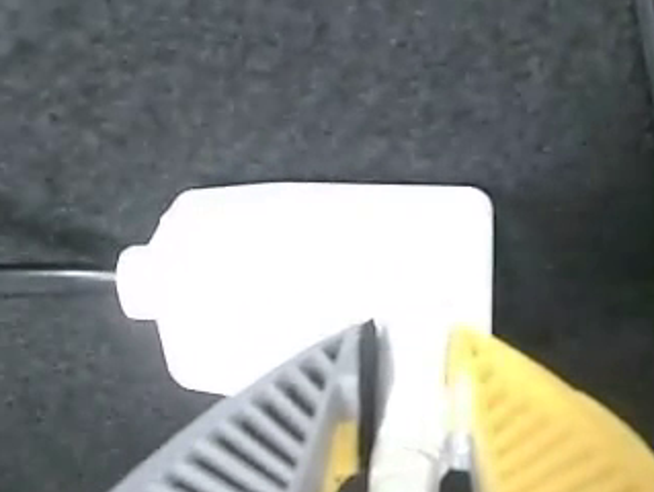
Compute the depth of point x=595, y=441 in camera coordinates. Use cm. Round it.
About 10 cm
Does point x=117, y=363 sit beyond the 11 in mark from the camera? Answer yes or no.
No
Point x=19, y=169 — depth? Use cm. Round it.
About 13 cm
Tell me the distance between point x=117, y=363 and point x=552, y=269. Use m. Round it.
About 0.07 m
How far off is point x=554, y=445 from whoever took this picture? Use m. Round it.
About 0.10 m
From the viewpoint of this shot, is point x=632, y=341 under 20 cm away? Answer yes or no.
Yes
